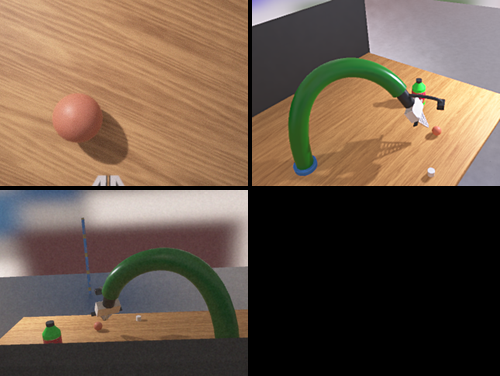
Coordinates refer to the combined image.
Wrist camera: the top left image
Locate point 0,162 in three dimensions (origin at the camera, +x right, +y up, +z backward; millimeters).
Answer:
(-113, -64, -153)

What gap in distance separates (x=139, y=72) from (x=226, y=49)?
0.085 metres

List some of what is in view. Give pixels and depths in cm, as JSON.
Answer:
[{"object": "ball", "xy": [77, 118], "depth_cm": 12.4}]

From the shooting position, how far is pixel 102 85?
167 mm

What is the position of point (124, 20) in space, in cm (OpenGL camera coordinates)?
(0.0, 6.7, -17.3)

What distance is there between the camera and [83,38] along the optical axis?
169 mm

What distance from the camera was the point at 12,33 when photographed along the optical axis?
0.164 metres

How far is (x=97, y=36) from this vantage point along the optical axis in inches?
6.70

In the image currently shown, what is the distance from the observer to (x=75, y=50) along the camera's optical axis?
0.549ft

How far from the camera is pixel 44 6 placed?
0.168 metres

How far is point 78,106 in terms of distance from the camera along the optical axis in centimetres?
12.7

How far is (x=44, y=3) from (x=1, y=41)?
0.053 m

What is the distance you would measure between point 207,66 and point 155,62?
0.049 m

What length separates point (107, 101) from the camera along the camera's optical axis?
0.544 ft
